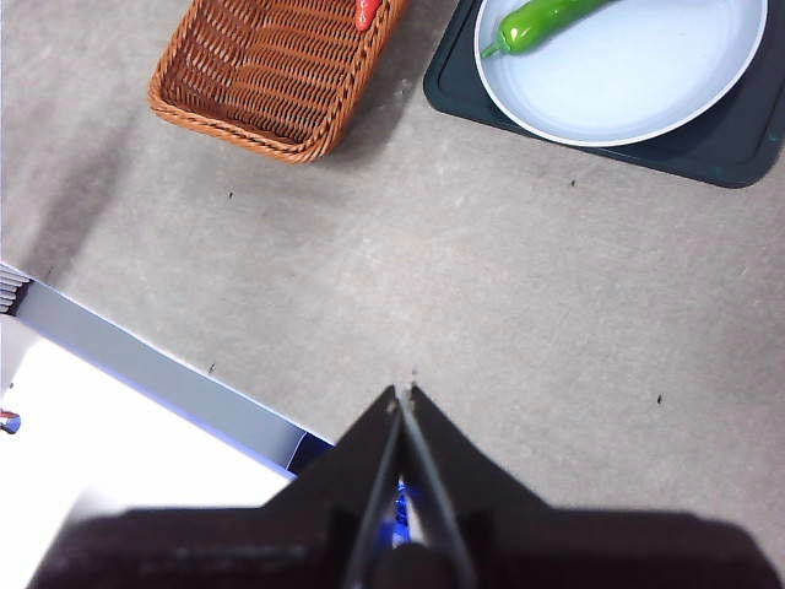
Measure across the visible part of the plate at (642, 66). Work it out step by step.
True size ≈ 17.8 cm
Opposite edges: (480, 73), (742, 73)
Size in the image = 742 − 480 = 262 px
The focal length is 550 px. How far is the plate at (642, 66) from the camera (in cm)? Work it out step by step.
Depth = focal length × true size ÷ size in the image = 550 × 17.8 ÷ 262 = 37.4 cm
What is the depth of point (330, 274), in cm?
46.0
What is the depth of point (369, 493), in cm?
8.3
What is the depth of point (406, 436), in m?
0.11
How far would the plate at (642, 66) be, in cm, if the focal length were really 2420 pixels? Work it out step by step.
Depth = focal length × true size ÷ size in the image = 2420 × 17.8 ÷ 262 = 164.4 cm
